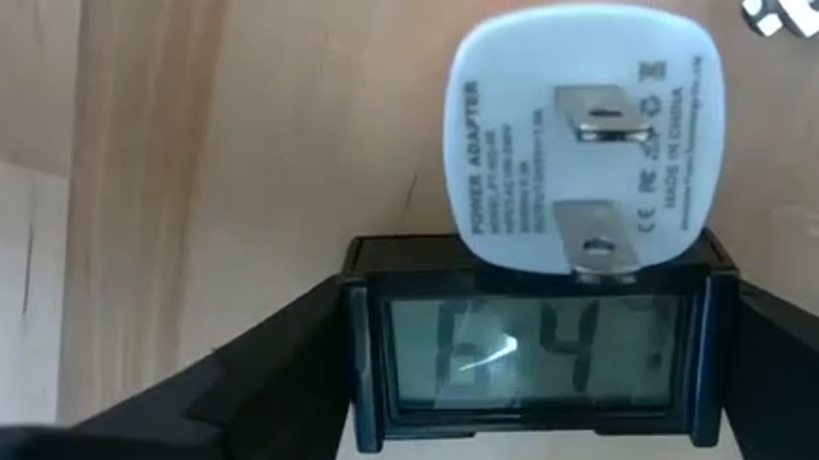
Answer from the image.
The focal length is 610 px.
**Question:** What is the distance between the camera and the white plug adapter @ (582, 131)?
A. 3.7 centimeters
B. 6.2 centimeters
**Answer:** B. 6.2 centimeters

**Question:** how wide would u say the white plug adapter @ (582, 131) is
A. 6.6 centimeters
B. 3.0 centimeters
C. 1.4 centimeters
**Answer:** B. 3.0 centimeters

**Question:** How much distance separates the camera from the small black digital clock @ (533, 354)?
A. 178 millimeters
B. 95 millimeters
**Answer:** B. 95 millimeters

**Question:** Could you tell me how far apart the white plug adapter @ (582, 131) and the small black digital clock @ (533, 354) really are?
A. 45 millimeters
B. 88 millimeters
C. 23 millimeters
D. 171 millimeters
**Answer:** A. 45 millimeters

